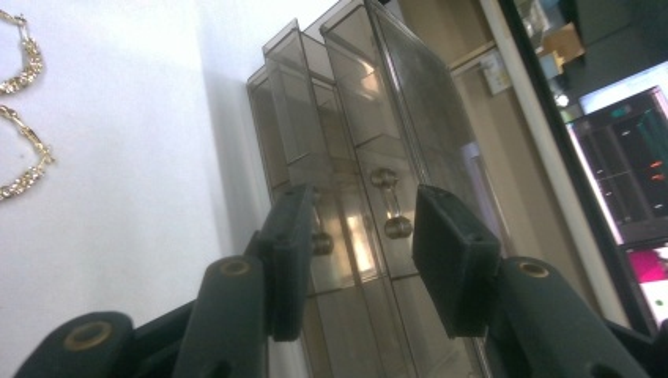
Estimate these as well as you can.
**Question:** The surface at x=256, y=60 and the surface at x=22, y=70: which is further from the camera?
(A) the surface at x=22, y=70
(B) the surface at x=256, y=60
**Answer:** (B)

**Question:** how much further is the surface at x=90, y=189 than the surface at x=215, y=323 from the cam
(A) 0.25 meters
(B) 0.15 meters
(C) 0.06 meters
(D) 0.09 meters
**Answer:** (D)

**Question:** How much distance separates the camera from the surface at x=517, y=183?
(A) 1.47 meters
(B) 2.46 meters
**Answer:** (A)

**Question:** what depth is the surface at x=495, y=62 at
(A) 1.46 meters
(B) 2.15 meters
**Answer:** (A)

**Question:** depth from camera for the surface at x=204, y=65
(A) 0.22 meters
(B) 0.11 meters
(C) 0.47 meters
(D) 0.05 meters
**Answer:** (A)

